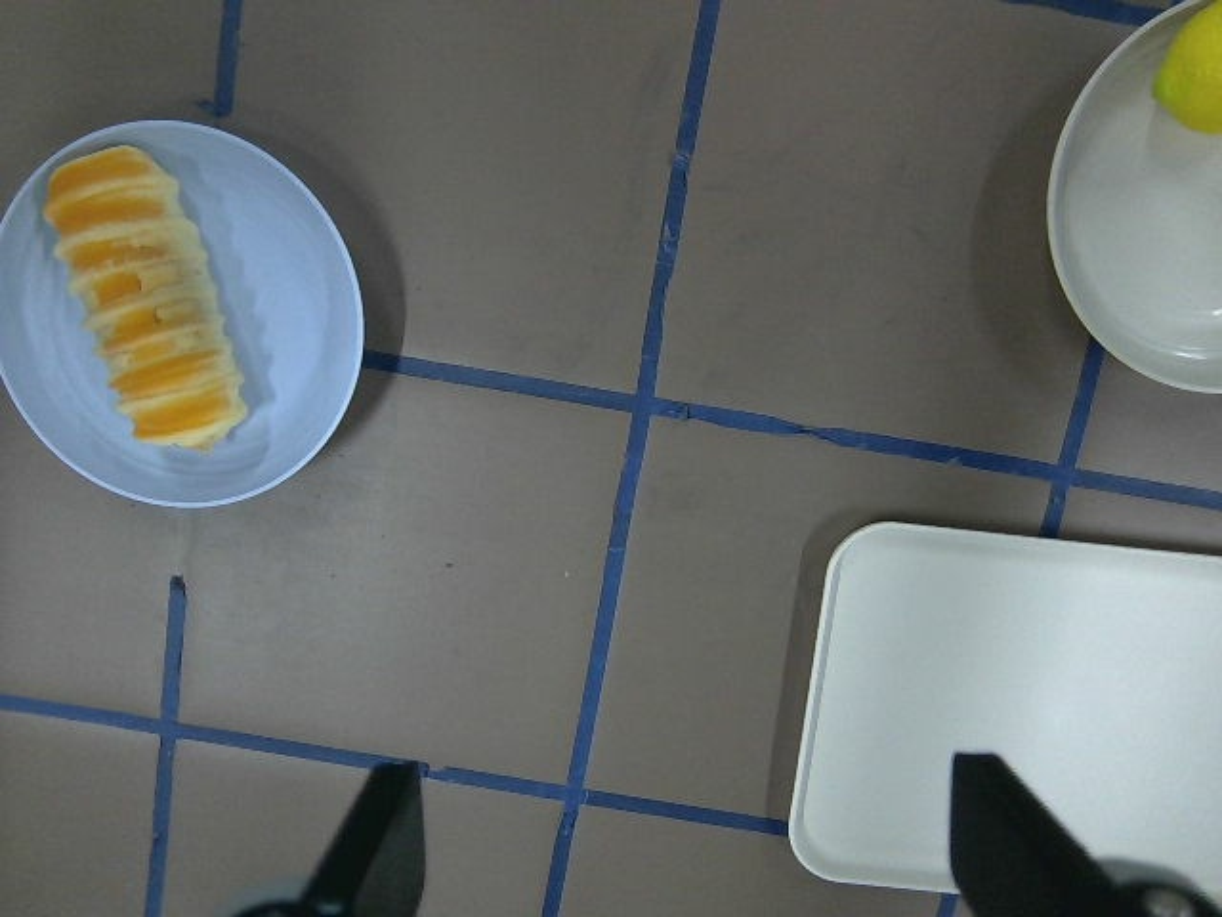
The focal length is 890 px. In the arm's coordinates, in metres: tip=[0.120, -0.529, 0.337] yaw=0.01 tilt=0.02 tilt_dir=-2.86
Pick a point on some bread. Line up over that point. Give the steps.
Bread: pixel (128, 247)
Where the gripper would land: (647, 491)
Offset right in the image: about -0.255 m
Offset up in the image: about 0.136 m
Image right, in the arm's axes = (cos(yaw), sin(yaw)) = (cos(0.01), sin(0.01)) = (1.000, 0.010)
Image up, in the arm's axes = (-sin(yaw), cos(yaw)) = (-0.010, 1.000)
Move = offset right * image right + offset up * image up = -0.255 * (1.000, 0.010) + 0.136 * (-0.010, 1.000) = (-0.256, 0.133) m
Target = tip + move = (0.120, -0.529) + (-0.256, 0.133) = (-0.136, -0.396) m
Distance to move = sqrt((-0.256)^2 + 0.133^2) = 0.288 m
Lined up before moving (within 0.02 m)? 0.288 >= 0.02, so no
